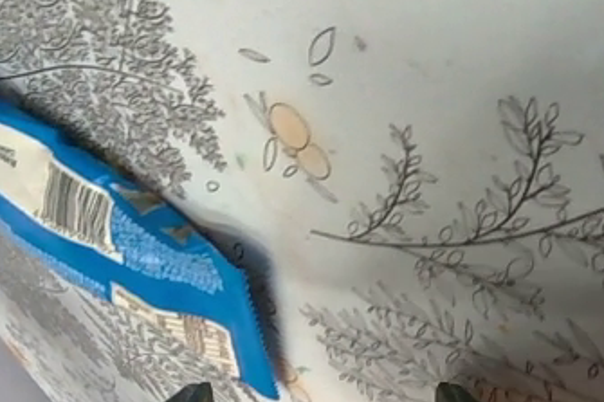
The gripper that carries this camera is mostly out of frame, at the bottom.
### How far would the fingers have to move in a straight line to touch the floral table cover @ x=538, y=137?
7.5 cm.

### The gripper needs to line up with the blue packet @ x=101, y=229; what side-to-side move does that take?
6.0 cm left.

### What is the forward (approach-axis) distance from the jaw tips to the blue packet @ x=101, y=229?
5.8 cm.

